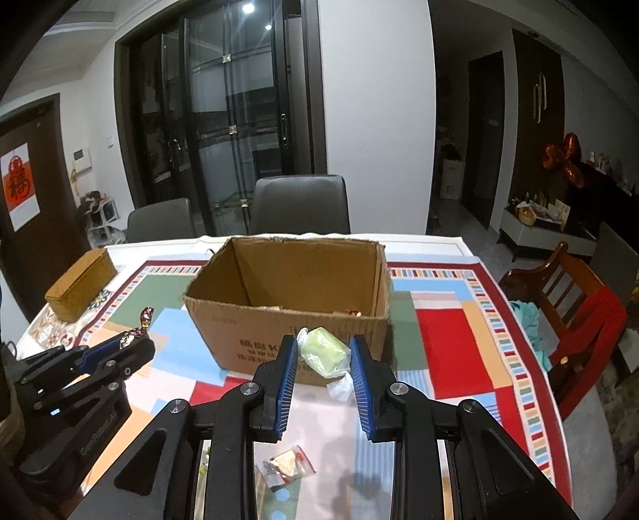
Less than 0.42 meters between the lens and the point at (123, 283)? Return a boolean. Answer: false
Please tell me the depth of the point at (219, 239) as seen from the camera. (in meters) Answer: 0.730 meters
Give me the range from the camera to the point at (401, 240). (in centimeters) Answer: 66.4 centimeters
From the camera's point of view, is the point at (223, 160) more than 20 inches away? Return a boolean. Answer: true
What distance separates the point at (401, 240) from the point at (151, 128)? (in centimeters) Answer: 219.1 centimeters
